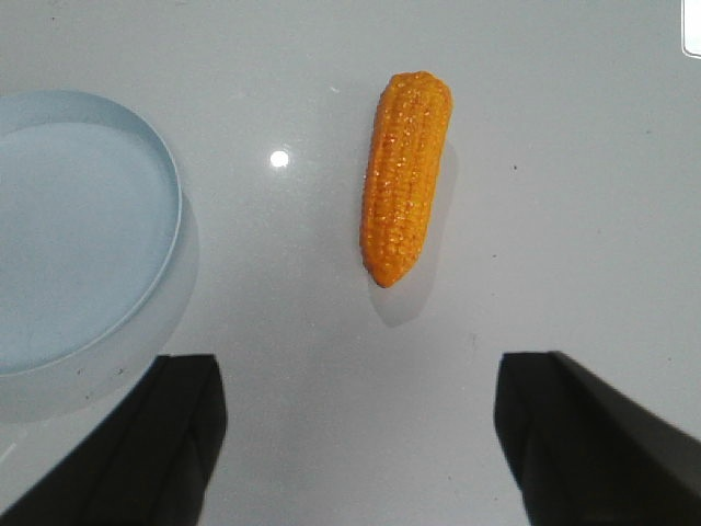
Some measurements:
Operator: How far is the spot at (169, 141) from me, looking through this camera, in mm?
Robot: That's 365 mm.
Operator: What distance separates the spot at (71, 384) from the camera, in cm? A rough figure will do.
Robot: It's 30 cm away.
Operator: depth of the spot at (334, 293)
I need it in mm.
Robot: Roughly 324 mm.
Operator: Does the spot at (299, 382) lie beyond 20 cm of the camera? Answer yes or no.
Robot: Yes
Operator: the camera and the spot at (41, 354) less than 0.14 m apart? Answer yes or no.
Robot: No
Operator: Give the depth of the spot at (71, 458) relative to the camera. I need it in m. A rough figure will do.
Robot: Looks like 0.08 m.
